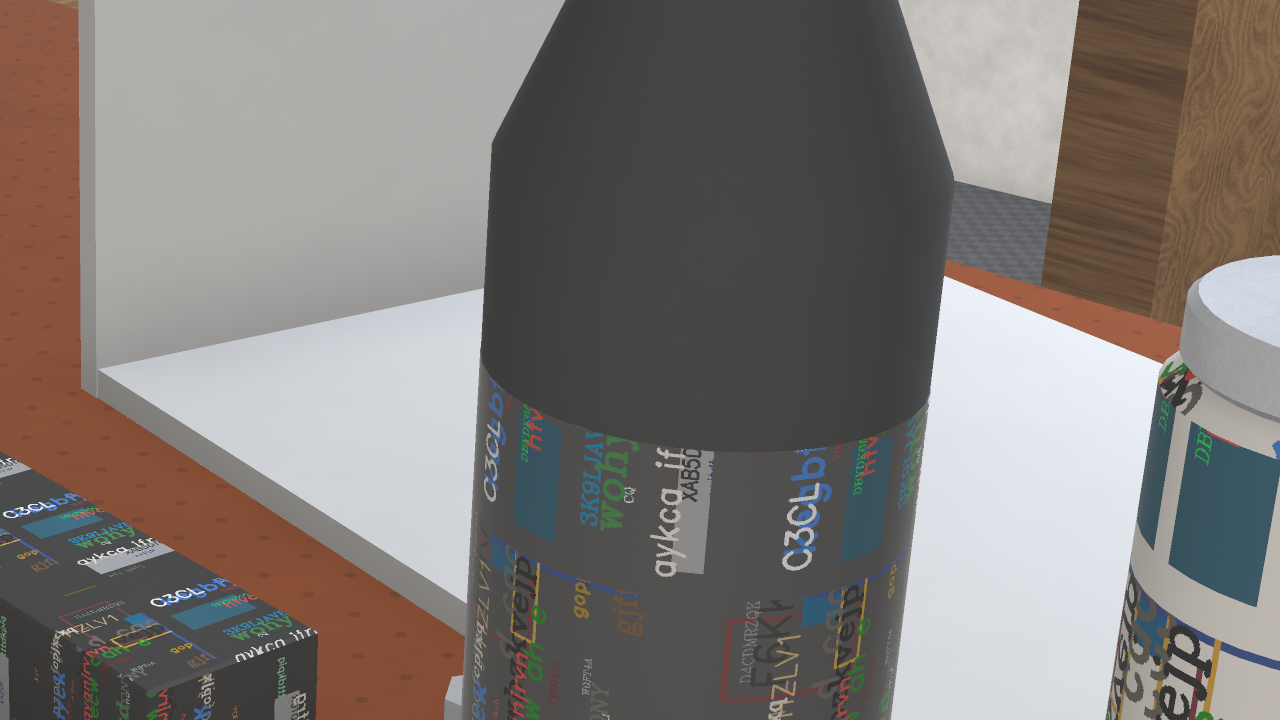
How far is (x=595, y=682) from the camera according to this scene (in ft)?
1.38

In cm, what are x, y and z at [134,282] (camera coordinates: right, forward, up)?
(-15.3, 78.5, 2.4)

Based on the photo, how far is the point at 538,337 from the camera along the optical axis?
0.41 metres

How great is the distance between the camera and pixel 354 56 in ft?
2.66

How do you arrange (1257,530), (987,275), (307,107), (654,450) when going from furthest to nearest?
(987,275) > (307,107) > (1257,530) > (654,450)

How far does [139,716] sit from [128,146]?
0.27 metres

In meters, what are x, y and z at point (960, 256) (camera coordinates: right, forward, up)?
(0.418, 3.373, 0.135)

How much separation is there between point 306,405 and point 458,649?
14.2 centimetres

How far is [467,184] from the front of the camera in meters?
0.86

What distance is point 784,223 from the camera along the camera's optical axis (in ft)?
1.28

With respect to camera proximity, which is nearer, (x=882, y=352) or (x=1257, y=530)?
(x=882, y=352)

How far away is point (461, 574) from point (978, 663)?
0.444 ft

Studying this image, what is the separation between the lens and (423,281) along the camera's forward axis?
0.86m

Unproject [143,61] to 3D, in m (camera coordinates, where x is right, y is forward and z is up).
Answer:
(-0.146, 0.762, 0.088)

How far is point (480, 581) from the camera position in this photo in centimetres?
43.6

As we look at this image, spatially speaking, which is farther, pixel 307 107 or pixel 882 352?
pixel 307 107

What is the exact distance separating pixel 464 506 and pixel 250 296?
0.14 meters

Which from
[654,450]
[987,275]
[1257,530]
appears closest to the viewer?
[654,450]

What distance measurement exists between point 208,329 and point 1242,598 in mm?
397

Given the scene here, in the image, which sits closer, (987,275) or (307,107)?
(307,107)

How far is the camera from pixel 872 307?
1.318 ft

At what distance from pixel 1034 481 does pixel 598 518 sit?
0.37 metres

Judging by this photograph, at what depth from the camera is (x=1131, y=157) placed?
1.75 meters
